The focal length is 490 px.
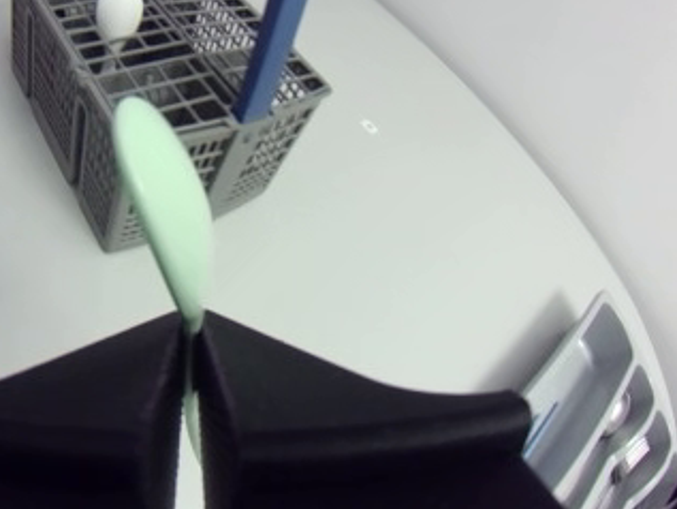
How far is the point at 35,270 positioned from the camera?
268 millimetres

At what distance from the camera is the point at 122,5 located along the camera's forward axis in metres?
0.225

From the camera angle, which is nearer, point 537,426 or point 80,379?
point 80,379

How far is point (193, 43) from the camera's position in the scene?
0.862ft

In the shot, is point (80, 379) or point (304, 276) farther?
point (304, 276)

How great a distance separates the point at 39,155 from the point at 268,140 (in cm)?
18.0

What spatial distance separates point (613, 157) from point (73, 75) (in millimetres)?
658

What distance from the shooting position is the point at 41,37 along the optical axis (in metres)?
0.250

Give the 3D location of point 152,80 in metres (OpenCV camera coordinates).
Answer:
(-0.100, -0.097, 0.242)

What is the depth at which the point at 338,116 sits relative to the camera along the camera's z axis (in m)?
0.493

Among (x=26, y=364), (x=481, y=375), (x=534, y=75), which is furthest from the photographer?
(x=534, y=75)

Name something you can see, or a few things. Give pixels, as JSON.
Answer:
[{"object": "pale green utensil", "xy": [169, 208]}]

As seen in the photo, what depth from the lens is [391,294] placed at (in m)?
0.405

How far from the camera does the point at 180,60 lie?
9.84 inches

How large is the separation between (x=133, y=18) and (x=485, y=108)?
22.01 inches

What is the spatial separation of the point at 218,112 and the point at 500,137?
504 millimetres

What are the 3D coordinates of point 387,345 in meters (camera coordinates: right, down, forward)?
(0.041, 0.071, 0.378)

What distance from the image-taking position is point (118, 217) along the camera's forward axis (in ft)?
0.873
